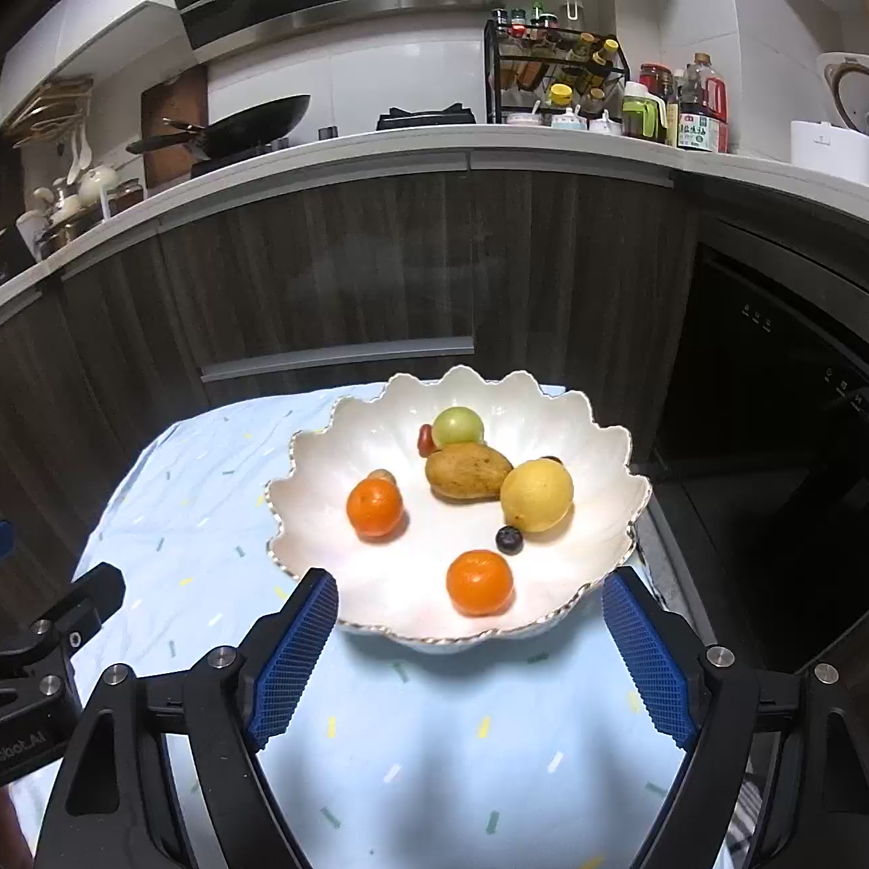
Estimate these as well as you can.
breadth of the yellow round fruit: 5.5 cm.
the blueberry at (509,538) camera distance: 31.1 cm.
